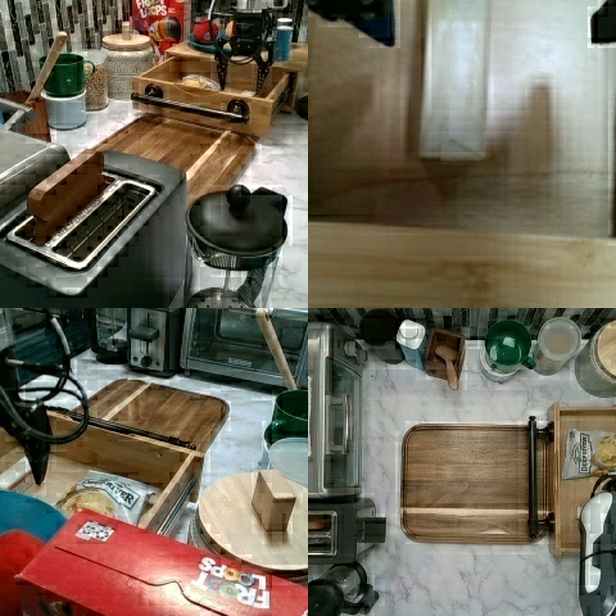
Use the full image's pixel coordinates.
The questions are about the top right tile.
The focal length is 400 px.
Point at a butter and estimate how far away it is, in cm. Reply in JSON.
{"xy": [452, 79], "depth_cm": 18.7}
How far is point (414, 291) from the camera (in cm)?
11.1
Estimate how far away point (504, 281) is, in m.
0.110
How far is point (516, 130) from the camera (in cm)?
21.7
